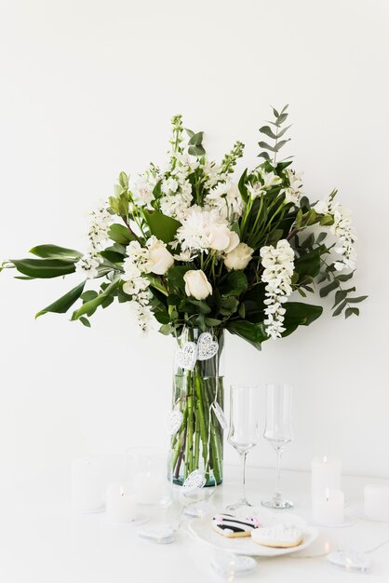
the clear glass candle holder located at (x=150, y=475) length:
0.11 meters
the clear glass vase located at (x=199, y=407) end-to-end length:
0.29 meters
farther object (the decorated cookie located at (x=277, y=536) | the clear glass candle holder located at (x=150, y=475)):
the clear glass candle holder
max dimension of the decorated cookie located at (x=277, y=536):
0.08 meters
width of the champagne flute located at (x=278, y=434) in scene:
0.05 meters
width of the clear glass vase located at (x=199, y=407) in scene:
0.09 meters
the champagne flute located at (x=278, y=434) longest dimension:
0.23 meters
